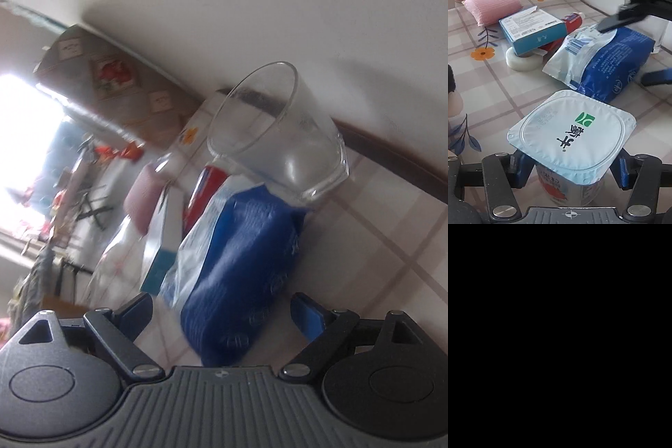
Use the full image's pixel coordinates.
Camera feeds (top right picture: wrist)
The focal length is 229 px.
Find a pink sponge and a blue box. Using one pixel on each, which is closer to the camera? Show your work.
Pink sponge: pixel (492, 5), depth ≈ 34.7 cm
Blue box: pixel (532, 29), depth ≈ 27.3 cm
Compare the depths: 27.3 < 34.7
Closer to the camera: blue box
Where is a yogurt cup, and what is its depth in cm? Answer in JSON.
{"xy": [571, 132], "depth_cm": 12.4}
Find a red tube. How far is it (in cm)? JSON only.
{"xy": [571, 17], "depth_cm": 34.5}
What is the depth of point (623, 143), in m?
0.12
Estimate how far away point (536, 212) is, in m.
0.06
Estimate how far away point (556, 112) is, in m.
0.13
